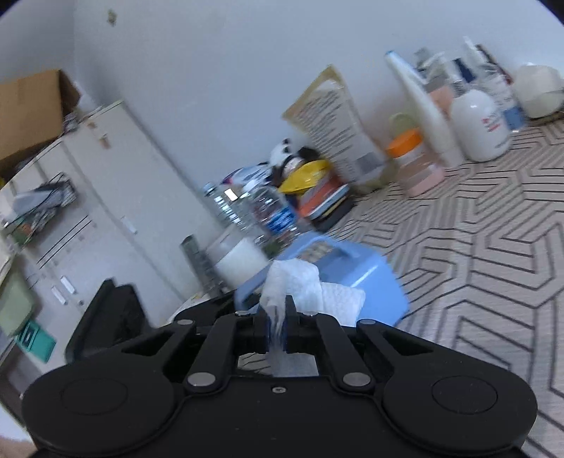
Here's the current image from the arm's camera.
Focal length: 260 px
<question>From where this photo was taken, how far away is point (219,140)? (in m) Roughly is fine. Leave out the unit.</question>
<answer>0.78</answer>
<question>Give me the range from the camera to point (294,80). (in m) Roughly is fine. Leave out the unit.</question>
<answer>0.51</answer>
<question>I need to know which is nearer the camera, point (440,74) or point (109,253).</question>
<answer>point (440,74)</answer>
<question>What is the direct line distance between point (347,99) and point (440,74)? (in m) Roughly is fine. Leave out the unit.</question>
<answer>0.15</answer>
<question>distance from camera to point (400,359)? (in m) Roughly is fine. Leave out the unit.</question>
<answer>0.06</answer>
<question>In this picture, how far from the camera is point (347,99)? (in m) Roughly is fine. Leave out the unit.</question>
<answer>0.34</answer>
